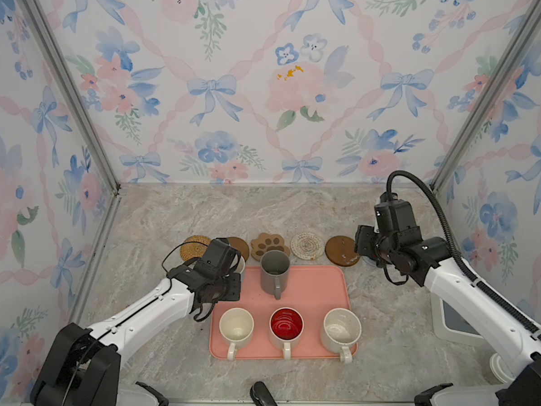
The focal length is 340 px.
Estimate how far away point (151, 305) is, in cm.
53.1
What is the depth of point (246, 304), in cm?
95.2
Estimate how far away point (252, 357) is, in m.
0.848
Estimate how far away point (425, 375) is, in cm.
82.8
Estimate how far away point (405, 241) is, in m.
0.623
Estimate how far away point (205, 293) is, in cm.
61.9
